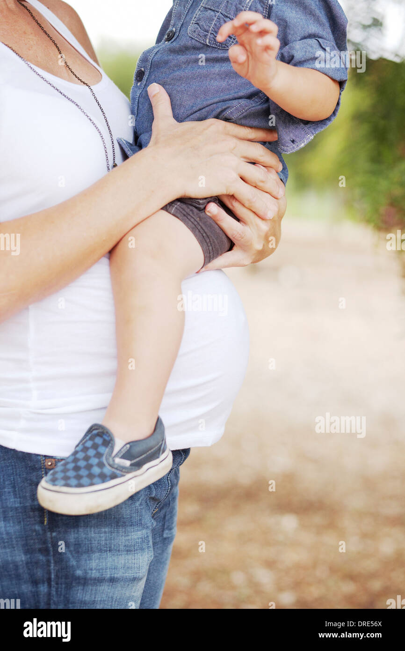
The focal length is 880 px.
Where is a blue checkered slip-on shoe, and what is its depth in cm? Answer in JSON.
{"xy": [104, 471], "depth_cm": 91.8}
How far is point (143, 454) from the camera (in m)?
0.938
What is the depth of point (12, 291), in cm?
90.2
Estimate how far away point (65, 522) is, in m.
0.942
